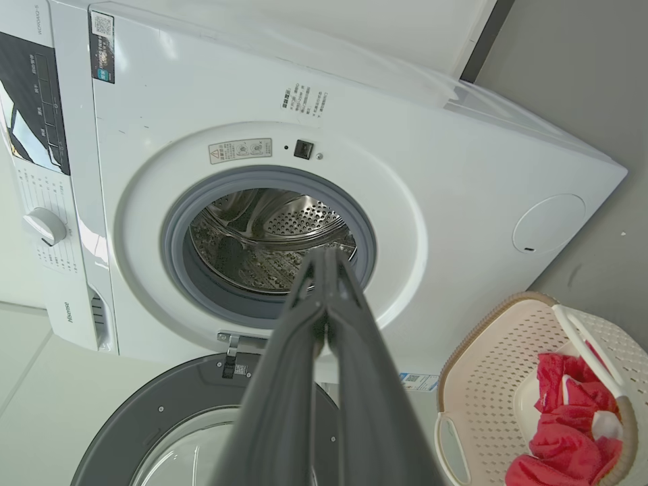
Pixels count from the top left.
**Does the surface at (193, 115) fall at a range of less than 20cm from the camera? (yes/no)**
No.

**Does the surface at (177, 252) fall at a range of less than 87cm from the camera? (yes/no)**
Yes.

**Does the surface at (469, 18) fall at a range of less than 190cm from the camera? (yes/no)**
Yes.

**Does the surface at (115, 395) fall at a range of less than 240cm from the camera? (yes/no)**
Yes.

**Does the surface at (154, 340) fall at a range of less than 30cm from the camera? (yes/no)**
No.

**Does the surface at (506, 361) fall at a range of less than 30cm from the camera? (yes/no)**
No.

